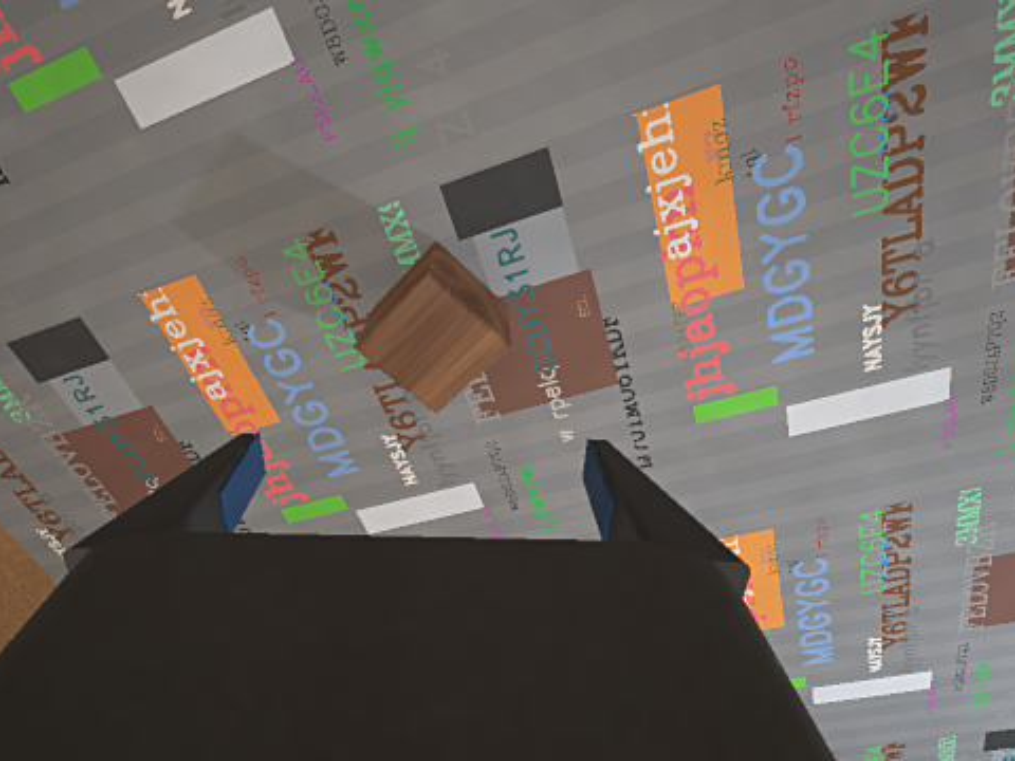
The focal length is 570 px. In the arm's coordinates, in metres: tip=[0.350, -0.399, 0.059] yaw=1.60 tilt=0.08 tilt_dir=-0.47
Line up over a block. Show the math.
Block: at (436, 328)
Spot straight below the gripper: (444, 323)
Offset right in the picture ≈ -0.003 m
Offset up in the picture ≈ -0.003 m
Picture right, in the arm's axes = (cos(yaw), sin(yaw)) = (cos(1.60), sin(1.60)) = (-0.029, 1.000)
Picture up, in the arm's axes = (-sin(yaw), cos(yaw)) = (-1.000, -0.029)
Move = offset right × picture right + offset up × picture up = -0.003 × (-0.029, 1.000) + (-0.003) × (-1.000, -0.029) = (0.003, -0.003) m
Target = tip + move = (0.350, -0.399) + (0.003, -0.003) = (0.353, -0.402) m
Length of the move = √(0.003² + (-0.003)²) = 0.004 m
Lined up before moving (within 0.02 m)? 0.004 < 0.02, so yes
